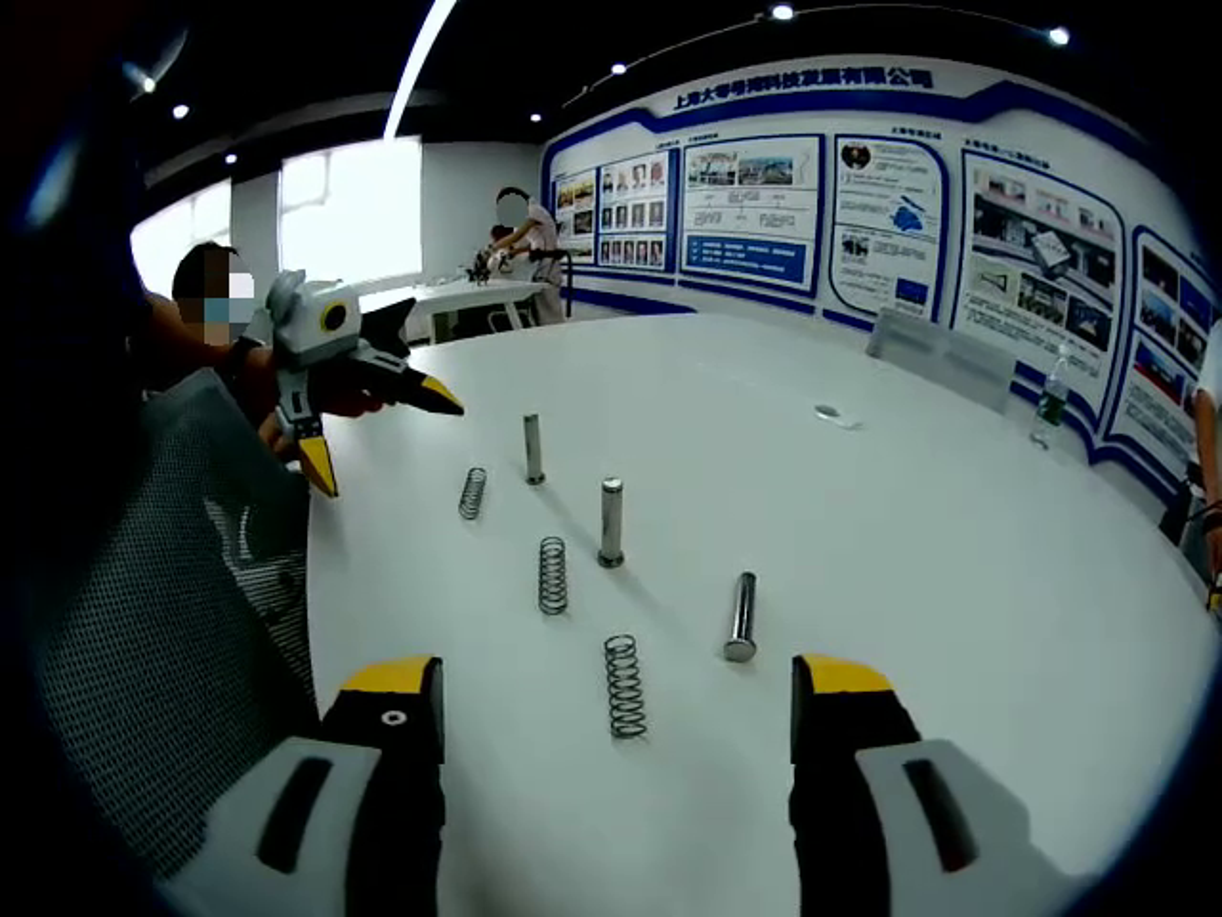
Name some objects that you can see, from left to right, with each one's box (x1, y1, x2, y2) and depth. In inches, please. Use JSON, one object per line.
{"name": "metal spring", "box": [458, 468, 487, 522], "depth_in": 12.8}
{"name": "silver metal pin", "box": [523, 415, 546, 485], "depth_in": 12.8}
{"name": "metal spring", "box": [538, 537, 567, 615], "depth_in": 9.2}
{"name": "information poster board", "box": [556, 170, 596, 264], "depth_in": 135.7}
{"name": "information poster board", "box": [598, 151, 672, 271], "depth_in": 112.7}
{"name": "silver metal pin", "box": [598, 478, 624, 567], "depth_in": 9.6}
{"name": "metal spring", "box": [603, 634, 647, 737], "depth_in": 6.4}
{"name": "information poster board", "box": [680, 136, 821, 292], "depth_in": 81.2}
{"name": "silver metal pin", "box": [724, 571, 756, 663], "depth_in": 7.2}
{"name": "information poster board", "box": [831, 136, 945, 321], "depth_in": 56.5}

